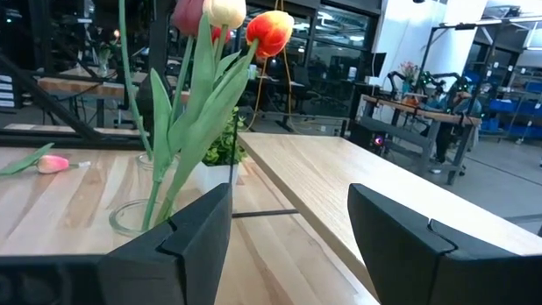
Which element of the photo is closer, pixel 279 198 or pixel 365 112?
pixel 279 198

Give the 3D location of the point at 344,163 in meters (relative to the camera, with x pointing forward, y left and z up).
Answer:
(0.373, -0.096, -0.014)

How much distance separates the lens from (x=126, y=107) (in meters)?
1.480

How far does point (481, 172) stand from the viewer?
12.103ft

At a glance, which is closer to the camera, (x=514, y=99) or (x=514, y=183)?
(x=514, y=183)

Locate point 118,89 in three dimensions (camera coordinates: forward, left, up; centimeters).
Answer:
(146.1, 78.5, 32.4)

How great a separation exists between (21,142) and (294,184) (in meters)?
0.652

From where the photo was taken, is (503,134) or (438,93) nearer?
(438,93)

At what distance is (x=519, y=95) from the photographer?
4.845 meters

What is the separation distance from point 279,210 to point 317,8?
16.209 ft

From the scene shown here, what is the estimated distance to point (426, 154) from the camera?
2.925 m

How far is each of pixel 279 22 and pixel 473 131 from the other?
11.487 feet

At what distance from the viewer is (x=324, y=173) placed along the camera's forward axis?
32.6 cm

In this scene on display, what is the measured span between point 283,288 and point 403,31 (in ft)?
17.481

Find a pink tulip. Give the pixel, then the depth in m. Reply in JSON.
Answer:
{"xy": [51, 163], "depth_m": 0.517}

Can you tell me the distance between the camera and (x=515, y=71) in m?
4.840

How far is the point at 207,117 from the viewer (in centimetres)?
19.6

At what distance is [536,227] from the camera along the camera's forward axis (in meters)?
2.419
